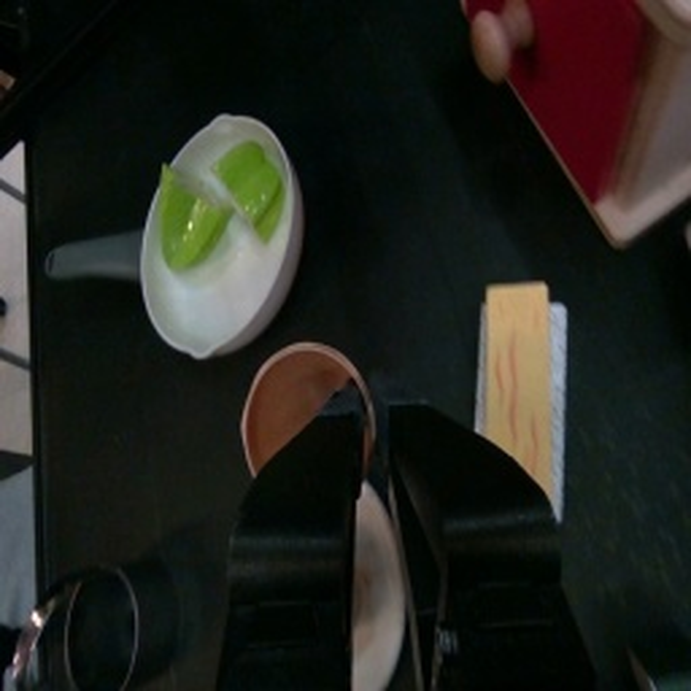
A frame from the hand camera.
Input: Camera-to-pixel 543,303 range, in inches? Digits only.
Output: 5.1
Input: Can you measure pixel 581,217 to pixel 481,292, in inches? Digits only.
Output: 1.5
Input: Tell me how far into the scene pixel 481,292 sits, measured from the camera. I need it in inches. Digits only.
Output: 6.0
